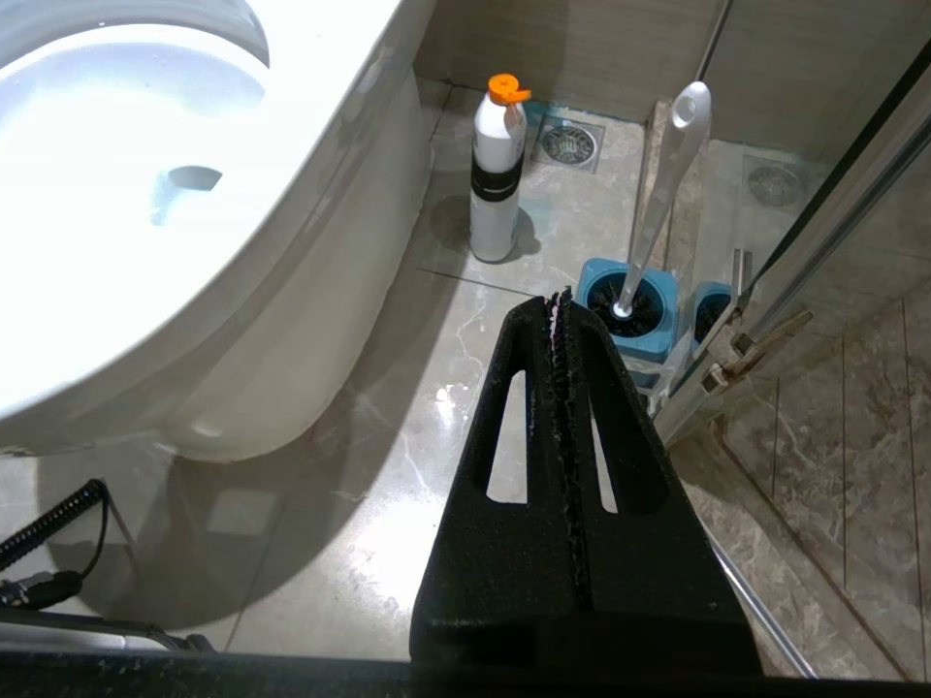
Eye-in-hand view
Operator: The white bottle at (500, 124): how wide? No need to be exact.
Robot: 2 inches
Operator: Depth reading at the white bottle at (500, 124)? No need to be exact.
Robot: 26 inches
